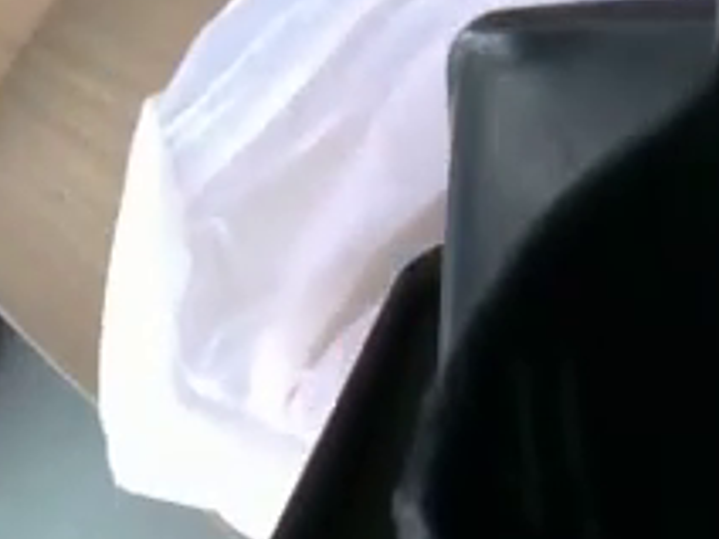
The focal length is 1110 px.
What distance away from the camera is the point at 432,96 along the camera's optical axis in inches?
17.45

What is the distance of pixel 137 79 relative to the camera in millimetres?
662

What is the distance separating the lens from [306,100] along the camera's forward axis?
410mm

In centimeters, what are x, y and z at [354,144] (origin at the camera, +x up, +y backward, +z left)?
(5.0, -45.2, 0.0)

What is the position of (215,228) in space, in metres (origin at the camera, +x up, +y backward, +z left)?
(0.015, -0.426, 0.050)

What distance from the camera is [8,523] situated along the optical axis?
5.747 feet

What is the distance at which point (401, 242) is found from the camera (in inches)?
18.31

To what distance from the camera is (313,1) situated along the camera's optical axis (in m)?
0.383

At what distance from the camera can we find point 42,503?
1.732 meters

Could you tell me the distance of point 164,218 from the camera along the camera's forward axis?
0.380 metres

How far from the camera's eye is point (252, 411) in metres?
0.444
